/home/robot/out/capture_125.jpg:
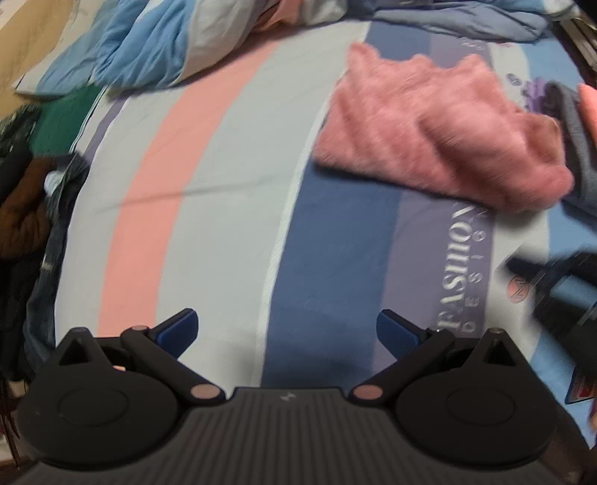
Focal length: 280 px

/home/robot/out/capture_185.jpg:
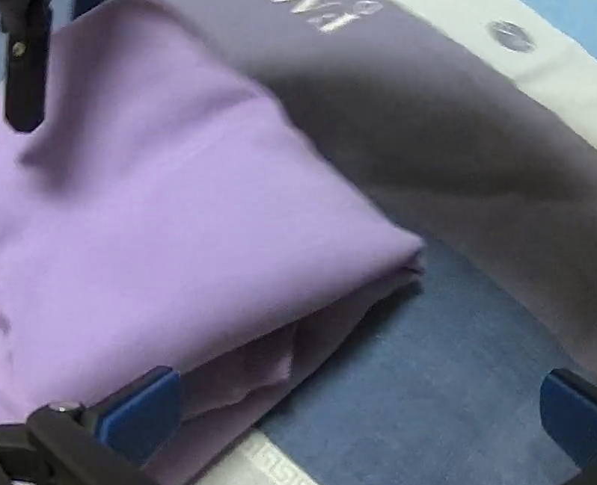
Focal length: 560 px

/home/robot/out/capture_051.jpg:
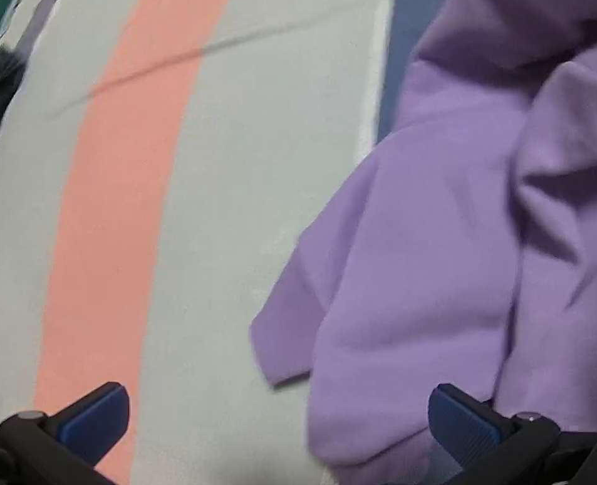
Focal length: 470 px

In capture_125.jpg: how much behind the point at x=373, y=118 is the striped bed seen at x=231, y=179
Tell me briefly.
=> About 10.8cm further away.
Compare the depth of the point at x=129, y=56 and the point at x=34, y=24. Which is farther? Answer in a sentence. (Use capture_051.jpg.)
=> The point at x=34, y=24 is more distant.
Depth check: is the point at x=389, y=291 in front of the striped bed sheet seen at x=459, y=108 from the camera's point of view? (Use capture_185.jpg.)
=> yes
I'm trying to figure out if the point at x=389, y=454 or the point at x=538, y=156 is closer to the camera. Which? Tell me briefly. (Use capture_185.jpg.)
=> The point at x=389, y=454, it seems.
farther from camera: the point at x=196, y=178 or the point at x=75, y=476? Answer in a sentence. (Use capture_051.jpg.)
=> The point at x=196, y=178 is further.
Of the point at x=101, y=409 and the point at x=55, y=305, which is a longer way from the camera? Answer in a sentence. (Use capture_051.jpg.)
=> The point at x=55, y=305 is the farther one.
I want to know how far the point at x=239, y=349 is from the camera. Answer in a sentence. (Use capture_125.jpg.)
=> Its depth is about 36.6cm.
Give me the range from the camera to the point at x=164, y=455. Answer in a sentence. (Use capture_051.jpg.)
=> That's 37.2cm.
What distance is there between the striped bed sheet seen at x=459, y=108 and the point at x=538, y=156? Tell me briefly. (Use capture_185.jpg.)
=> Around 6.5cm.
